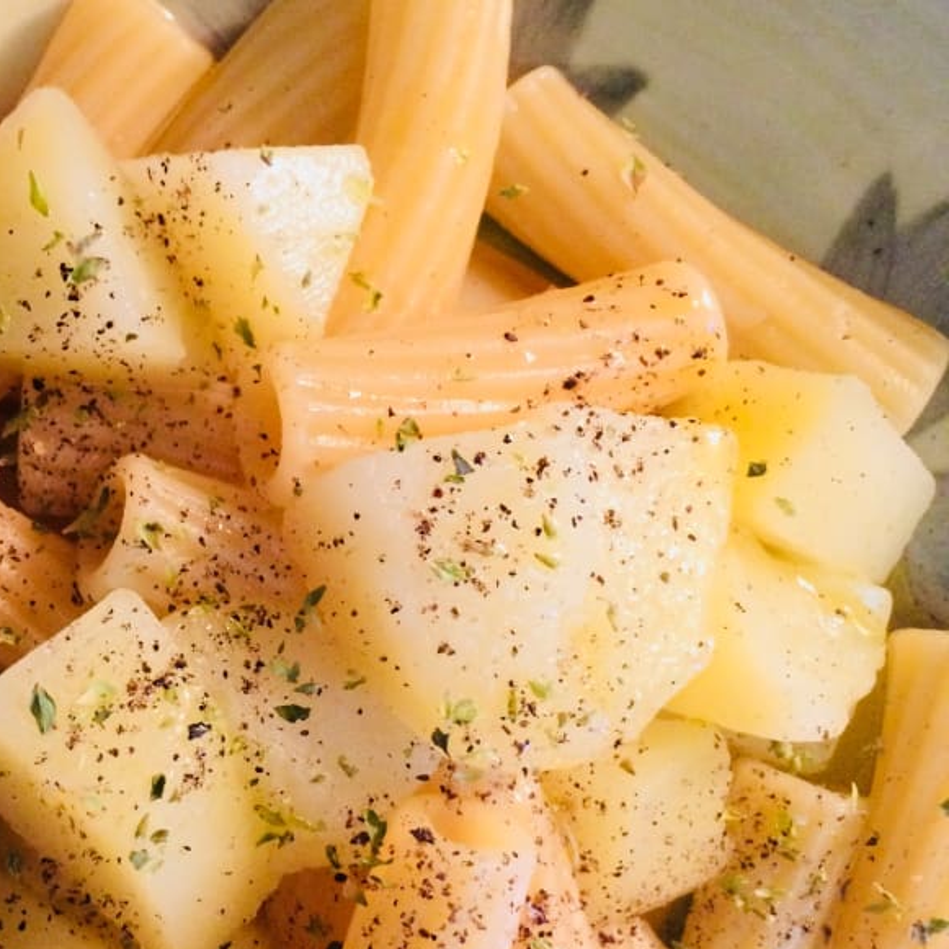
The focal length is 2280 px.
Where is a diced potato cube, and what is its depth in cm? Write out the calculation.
Location: (525, 577)
Opposite edges: (316, 610), (721, 548)
Size in the image = √((721 − 316)² + (610 − 548)²) = 410 px
True size ≈ 3.4 cm
Depth = focal length × true size / size in the image = 2280 × 3.4 / 410 = 18.9 cm
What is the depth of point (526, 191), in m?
0.218
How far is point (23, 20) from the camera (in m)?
0.214
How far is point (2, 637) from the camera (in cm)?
19.5
